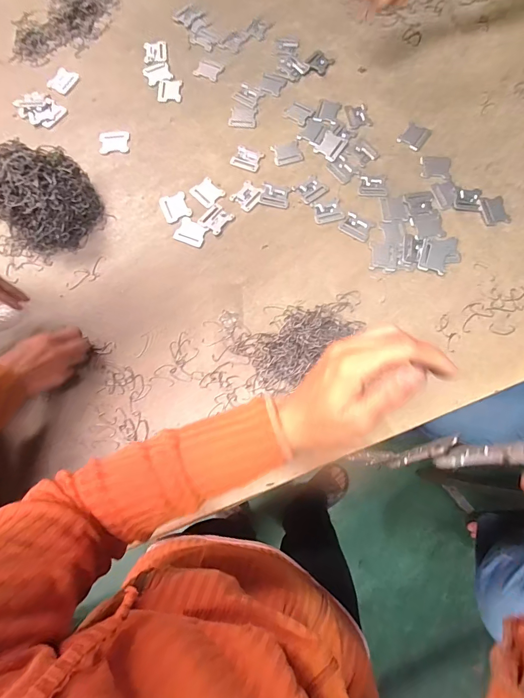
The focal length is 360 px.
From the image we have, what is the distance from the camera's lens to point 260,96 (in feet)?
2.299

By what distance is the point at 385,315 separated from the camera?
56.6cm

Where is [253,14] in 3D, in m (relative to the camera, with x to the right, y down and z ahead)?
(-0.019, -0.720, 0.772)

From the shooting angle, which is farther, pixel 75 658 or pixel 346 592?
pixel 346 592

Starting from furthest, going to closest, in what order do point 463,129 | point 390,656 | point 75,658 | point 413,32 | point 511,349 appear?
point 390,656 → point 413,32 → point 463,129 → point 511,349 → point 75,658

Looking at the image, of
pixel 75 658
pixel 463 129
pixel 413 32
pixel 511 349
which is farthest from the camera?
pixel 413 32

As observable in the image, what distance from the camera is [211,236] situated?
0.616 meters

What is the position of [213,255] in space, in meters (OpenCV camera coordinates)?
(-0.081, -0.158, 0.608)

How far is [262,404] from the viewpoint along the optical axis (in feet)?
0.956

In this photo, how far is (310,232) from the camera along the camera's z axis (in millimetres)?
610

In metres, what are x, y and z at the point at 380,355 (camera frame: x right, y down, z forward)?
(0.079, 0.004, 0.241)

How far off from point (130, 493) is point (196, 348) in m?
0.303

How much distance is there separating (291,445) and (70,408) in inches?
15.91

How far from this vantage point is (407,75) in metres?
0.703

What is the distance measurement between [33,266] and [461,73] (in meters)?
0.882

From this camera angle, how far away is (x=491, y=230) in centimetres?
60.0

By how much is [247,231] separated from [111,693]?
580mm

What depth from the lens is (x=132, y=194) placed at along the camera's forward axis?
0.643 meters

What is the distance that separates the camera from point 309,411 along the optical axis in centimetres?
26.3

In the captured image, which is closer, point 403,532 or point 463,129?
point 463,129

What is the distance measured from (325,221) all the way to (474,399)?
36.8cm

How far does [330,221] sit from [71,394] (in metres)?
0.504

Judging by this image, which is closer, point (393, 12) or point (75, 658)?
point (75, 658)
